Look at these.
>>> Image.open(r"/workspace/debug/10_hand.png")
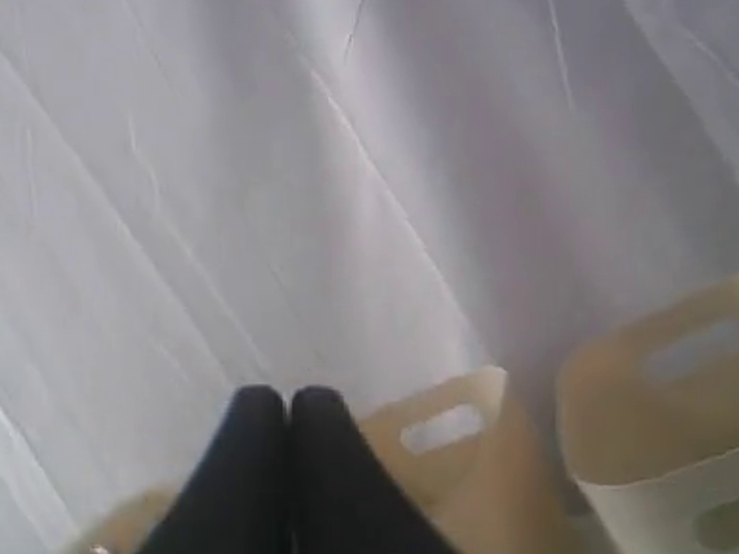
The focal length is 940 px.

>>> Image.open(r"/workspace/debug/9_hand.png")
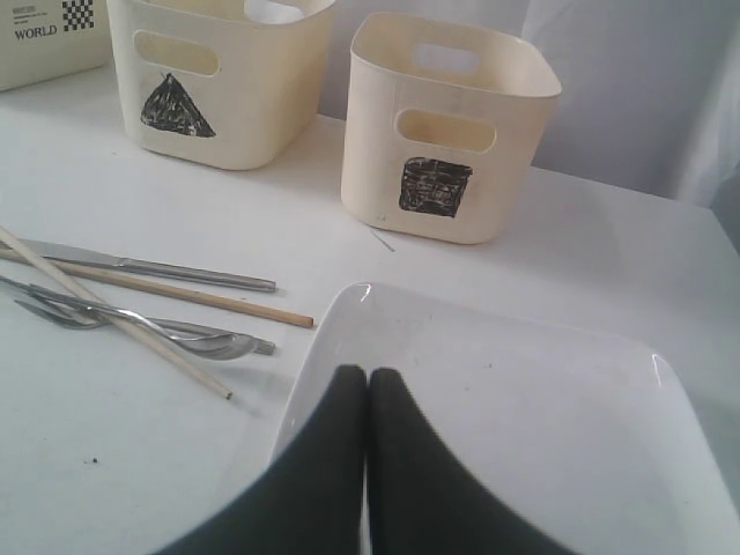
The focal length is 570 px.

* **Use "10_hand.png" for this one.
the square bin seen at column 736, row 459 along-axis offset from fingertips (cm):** 30.3
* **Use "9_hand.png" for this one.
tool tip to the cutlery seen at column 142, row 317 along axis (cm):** 24.0
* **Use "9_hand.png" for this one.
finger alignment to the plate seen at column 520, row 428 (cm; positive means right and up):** +9.5, -14.9
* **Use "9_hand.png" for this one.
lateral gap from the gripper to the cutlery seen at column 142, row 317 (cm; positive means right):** -14.6
